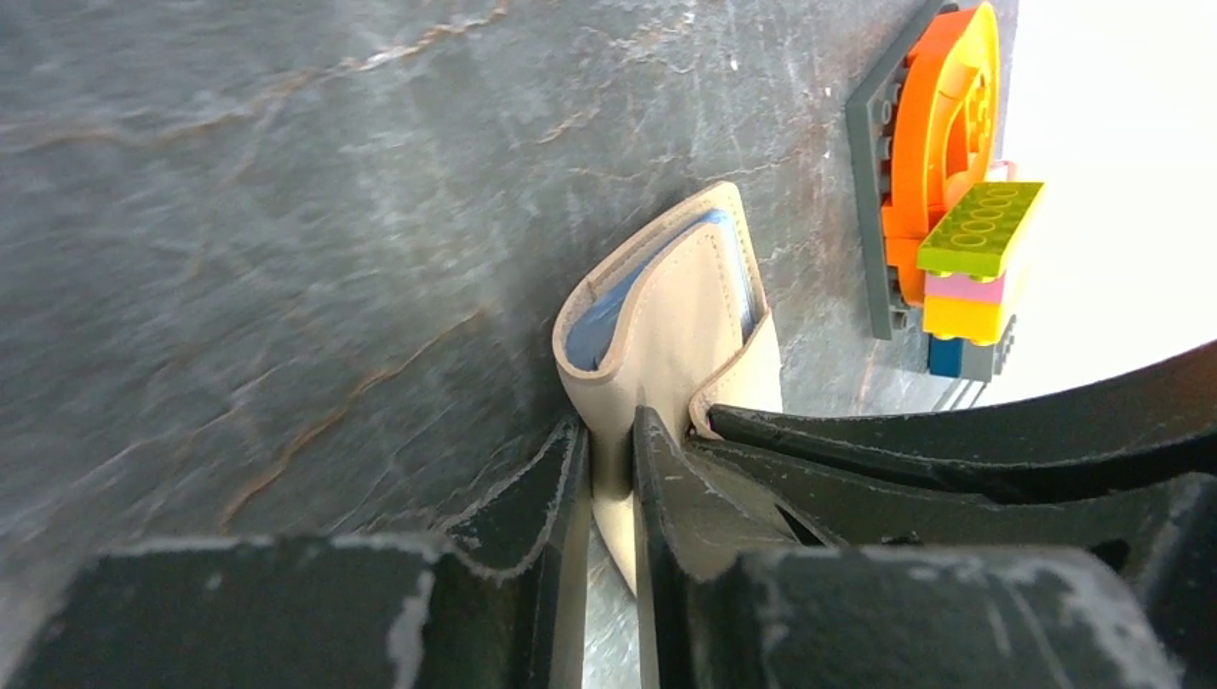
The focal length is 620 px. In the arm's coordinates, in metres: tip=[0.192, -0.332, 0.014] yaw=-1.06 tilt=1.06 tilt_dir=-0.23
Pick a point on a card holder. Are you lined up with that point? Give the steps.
Card holder: pixel (665, 336)
Going straight down, the gripper lands at: (609, 424)
Gap right in the picture ≈ 0.010 m
Gap up in the picture ≈ 0.021 m
Picture right, in the arm's axes = (cos(yaw), sin(yaw)) = (cos(-1.06), sin(-1.06)) = (0.489, -0.872)
Picture up, in the arm's axes = (-sin(yaw), cos(yaw)) = (0.872, 0.489)
Move = gap right × picture right + gap up × picture up = 0.010 × (0.489, -0.872) + 0.021 × (0.872, 0.489) = (0.023, 0.002) m
Goal = tip + move = (0.192, -0.332) + (0.023, 0.002) = (0.215, -0.330) m
Distance to move = √(0.023² + 0.002²) = 0.023 m
Lined up (within 0.02 m)? 0.023 ≥ 0.02, so no
